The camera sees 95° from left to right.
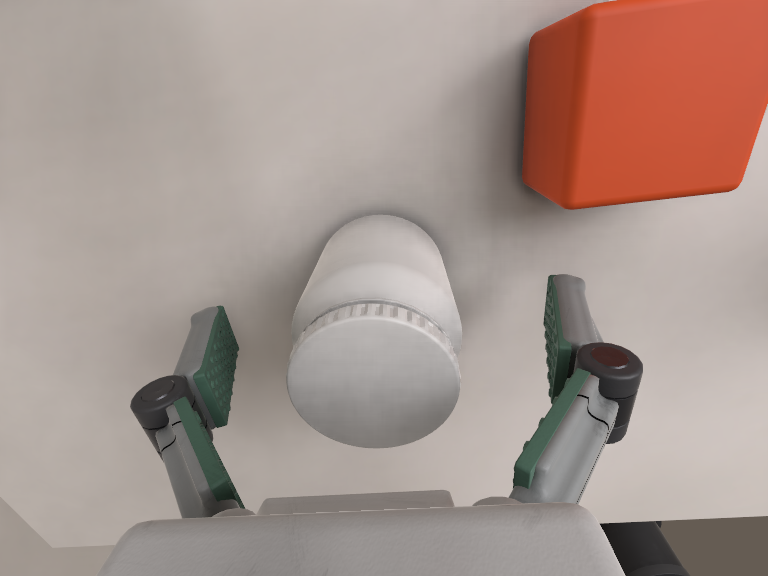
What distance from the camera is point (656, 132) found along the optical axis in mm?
113

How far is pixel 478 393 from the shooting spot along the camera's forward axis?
232mm

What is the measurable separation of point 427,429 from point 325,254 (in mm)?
81

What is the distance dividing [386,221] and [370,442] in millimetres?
94

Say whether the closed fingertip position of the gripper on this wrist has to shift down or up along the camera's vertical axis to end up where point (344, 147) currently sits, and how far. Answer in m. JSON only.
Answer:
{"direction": "up", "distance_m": 0.076}

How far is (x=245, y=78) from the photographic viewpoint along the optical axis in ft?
0.499

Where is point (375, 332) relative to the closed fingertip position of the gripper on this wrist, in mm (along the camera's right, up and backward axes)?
(-2, -2, 55)

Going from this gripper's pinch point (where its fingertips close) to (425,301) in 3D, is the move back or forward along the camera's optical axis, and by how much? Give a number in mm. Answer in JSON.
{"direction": "back", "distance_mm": 39}

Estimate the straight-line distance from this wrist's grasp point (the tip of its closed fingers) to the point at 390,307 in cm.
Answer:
5.1

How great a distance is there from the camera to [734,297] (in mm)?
195

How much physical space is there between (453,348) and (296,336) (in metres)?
0.056

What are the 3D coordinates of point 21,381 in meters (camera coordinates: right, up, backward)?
(-0.243, -0.063, -0.237)

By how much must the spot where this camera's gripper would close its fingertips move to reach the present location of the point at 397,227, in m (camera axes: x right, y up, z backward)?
(0.006, 0.039, -0.001)

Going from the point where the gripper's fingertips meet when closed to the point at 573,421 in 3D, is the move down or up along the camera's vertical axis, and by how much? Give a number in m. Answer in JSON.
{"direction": "down", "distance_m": 0.020}

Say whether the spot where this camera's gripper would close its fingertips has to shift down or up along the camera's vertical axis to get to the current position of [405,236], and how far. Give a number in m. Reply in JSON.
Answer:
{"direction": "up", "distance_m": 0.033}

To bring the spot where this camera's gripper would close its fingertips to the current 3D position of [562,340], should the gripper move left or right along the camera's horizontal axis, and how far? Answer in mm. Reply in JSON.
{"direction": "right", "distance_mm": 55}

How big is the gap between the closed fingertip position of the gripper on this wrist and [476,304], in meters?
0.068

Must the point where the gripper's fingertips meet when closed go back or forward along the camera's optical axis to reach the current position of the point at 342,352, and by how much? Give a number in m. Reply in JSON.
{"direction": "back", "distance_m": 0.051}

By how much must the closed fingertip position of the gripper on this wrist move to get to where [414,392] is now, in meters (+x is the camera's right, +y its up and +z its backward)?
(0.010, -0.022, 0.045)

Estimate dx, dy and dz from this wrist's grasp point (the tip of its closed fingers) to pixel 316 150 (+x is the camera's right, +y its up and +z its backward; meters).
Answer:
(-0.031, 0.075, -0.007)
